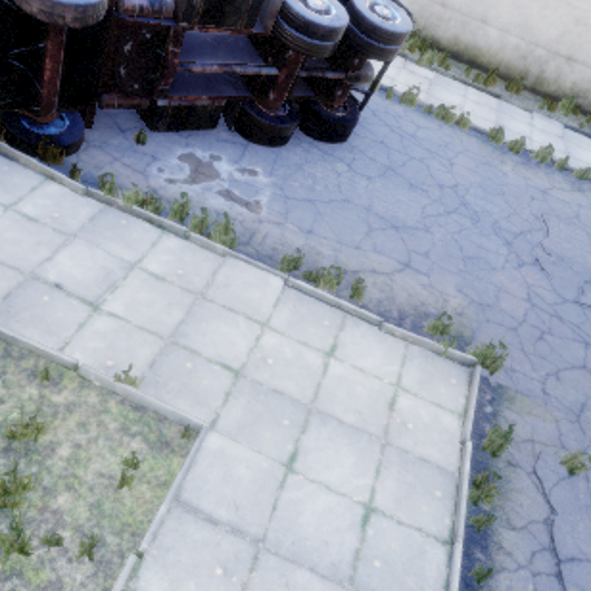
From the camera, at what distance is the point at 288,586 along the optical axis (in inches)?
234

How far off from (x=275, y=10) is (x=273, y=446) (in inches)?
287

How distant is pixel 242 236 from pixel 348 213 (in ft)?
7.88

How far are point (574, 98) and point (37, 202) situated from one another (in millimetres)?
17038

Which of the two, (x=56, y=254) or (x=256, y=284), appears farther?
(x=256, y=284)

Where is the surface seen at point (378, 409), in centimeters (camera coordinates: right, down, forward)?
(107, 151, 803)

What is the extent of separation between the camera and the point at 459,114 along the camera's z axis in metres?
16.7

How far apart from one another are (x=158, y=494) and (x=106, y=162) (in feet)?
19.8

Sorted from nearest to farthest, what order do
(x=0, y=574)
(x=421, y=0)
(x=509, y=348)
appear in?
1. (x=0, y=574)
2. (x=509, y=348)
3. (x=421, y=0)

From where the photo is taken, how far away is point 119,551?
5.65m

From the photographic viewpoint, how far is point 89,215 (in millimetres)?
9010

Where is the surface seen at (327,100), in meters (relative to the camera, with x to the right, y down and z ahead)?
(0.62, -3.98, 12.85)

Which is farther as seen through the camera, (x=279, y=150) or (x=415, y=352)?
(x=279, y=150)

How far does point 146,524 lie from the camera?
19.4ft

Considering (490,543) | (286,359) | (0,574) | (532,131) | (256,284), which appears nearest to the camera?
(0,574)

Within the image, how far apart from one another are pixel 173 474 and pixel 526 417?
5.17 meters

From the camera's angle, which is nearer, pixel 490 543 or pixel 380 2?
pixel 490 543

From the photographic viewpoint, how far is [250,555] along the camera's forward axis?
6.04 m

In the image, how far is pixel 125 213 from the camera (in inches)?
366

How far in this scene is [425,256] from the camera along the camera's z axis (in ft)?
36.3

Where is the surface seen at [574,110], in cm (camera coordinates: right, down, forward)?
(849, -562, 1947)

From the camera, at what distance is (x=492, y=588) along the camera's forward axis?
636 cm

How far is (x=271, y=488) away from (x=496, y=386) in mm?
4100
